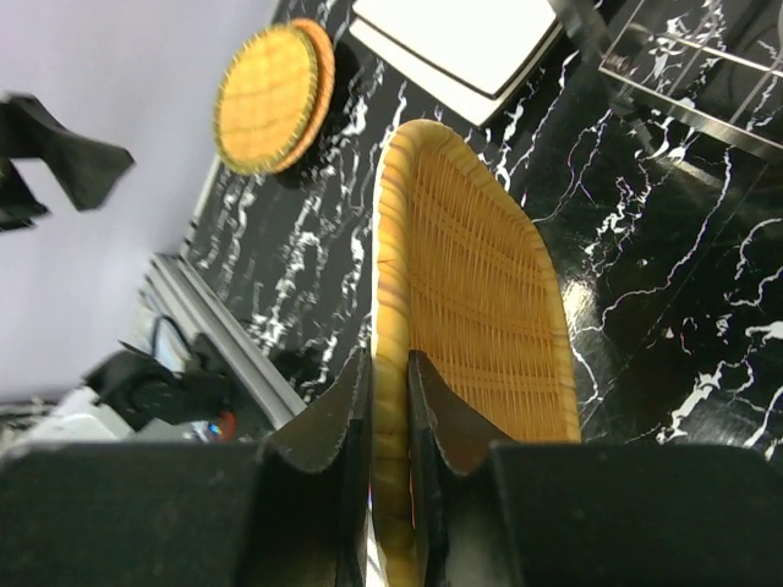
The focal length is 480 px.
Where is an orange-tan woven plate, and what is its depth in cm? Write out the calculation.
Location: (264, 100)
Edges: (241, 173), (290, 26)
Apparent size = sqrt((290 - 241)^2 + (173 - 26)^2) = 155 px
True size ≈ 17.9 cm
Distance from the camera = focal length * true size / apparent size = 480 * 17.9 / 155 = 55.4 cm
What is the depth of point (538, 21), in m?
0.351
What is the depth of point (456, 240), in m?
0.212
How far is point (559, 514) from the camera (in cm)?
3.1
